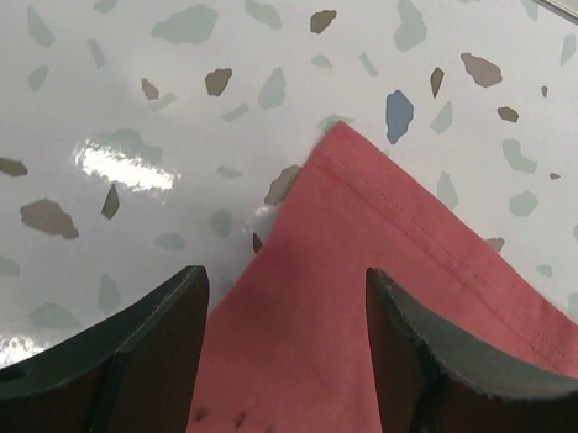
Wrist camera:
1. Is the red fabric at x=285, y=408 within a radius of 3 centimetres around the gripper fingertips?
no
